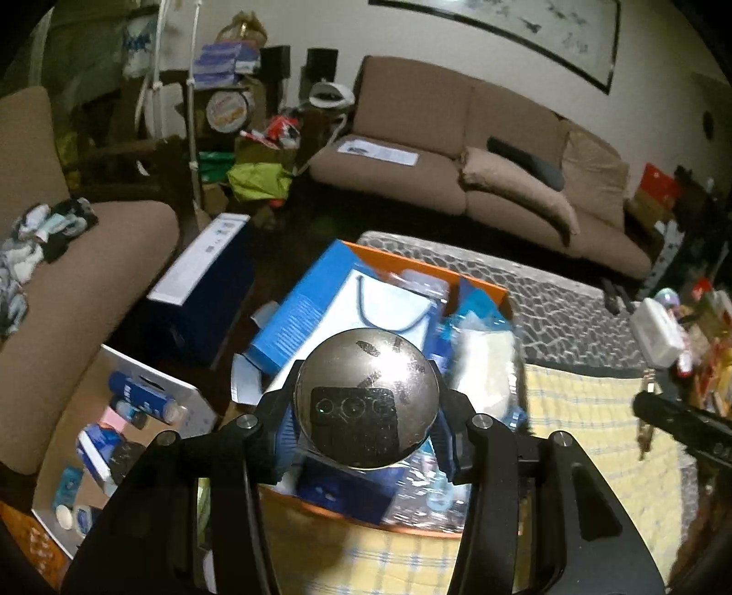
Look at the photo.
1. how far between the spot at x=365, y=200 and the spot at x=402, y=115
[millimeters] Digits only.
649
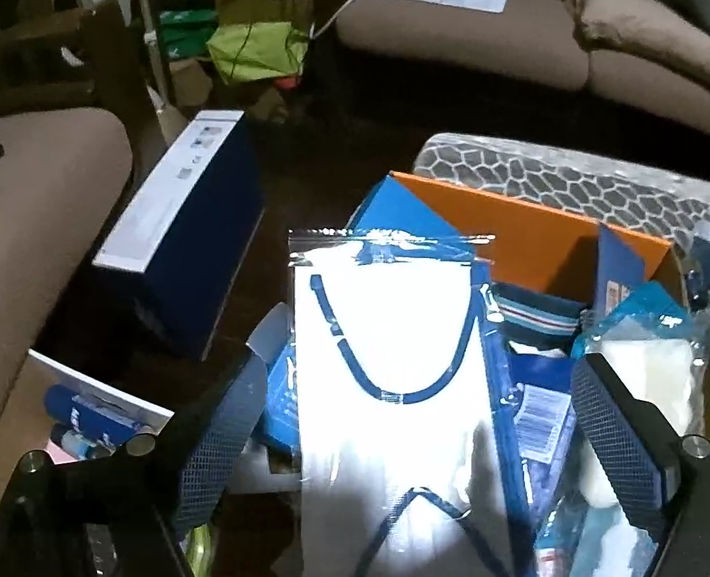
2. how far between the spot at x=345, y=378 and the spot at x=308, y=534
[millimeters] Digits only.
70
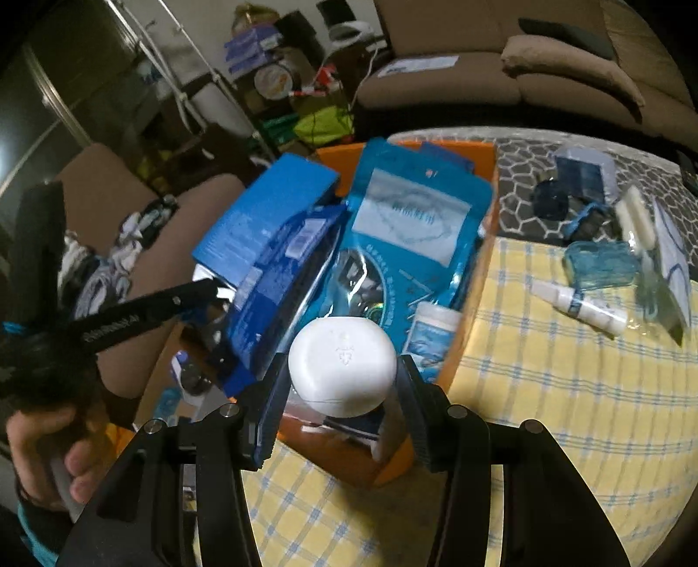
3. how far between the spot at x=557, y=311 and the spot at x=380, y=441
[millimeters] Digits only.
194
